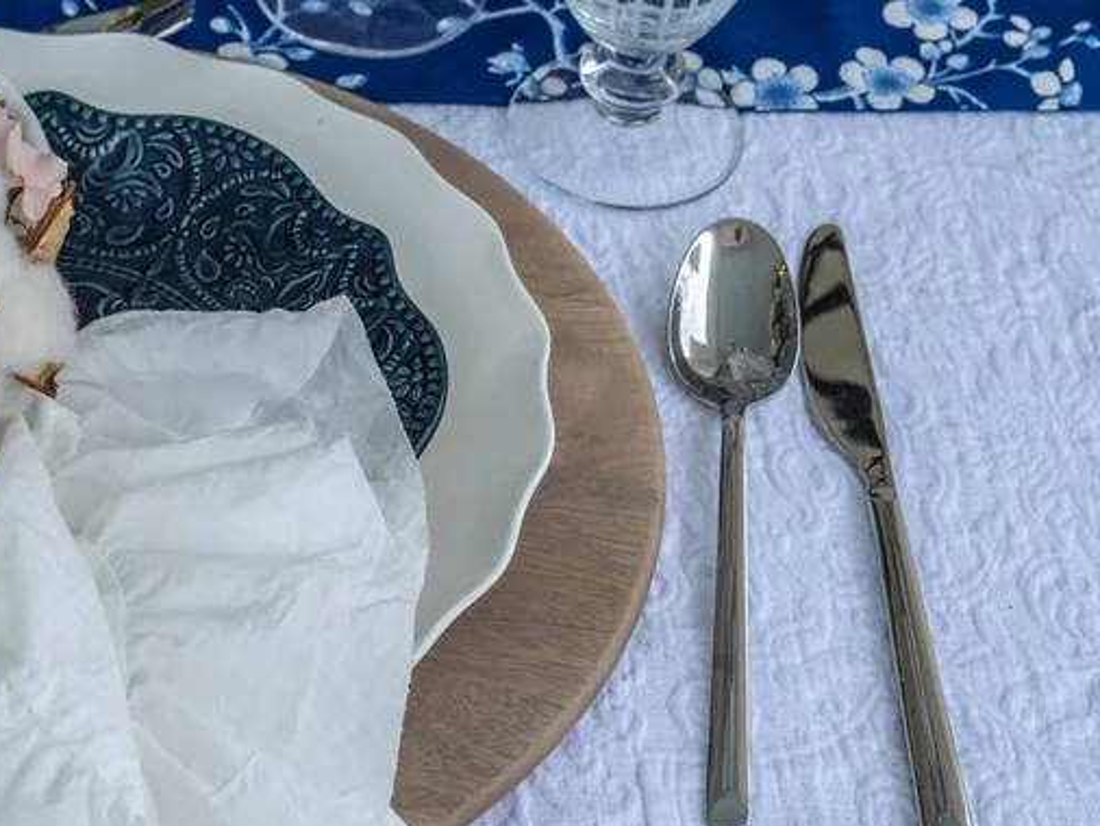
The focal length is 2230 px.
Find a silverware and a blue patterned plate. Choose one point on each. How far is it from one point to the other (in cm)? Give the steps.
Silverware: at (901, 574), depth ≈ 72.3 cm
Blue patterned plate: at (229, 240), depth ≈ 77.4 cm
Offset across the image ≈ 25.0 cm
Depth offset = 77.4 − 72.3 = 5.1 cm
Total distance = √(offset across the image² + depth offset²) = √(25.0² + 5.1²) = 25.5 cm
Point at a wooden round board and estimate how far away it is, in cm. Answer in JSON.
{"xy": [557, 551], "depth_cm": 71.1}
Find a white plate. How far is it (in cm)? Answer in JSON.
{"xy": [427, 266], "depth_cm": 76.4}
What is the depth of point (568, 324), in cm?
76.9
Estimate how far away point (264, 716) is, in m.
0.620
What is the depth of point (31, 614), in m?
0.598
